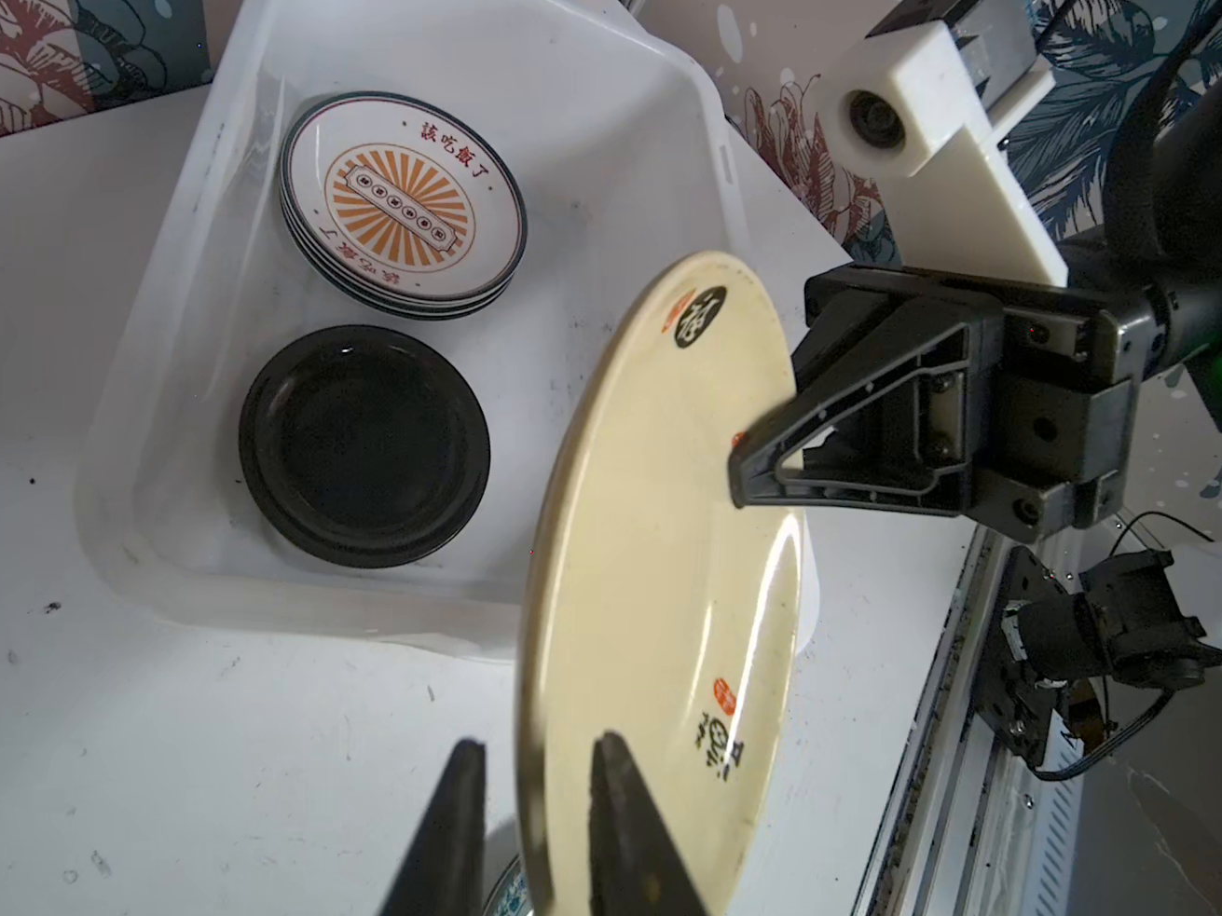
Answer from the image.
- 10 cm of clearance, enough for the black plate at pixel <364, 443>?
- nope
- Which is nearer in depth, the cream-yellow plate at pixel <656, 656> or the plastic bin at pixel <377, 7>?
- the cream-yellow plate
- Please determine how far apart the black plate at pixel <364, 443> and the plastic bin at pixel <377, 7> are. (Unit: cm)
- approximately 28.7 cm
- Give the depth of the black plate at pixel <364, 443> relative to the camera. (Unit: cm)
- approximately 39.4 cm
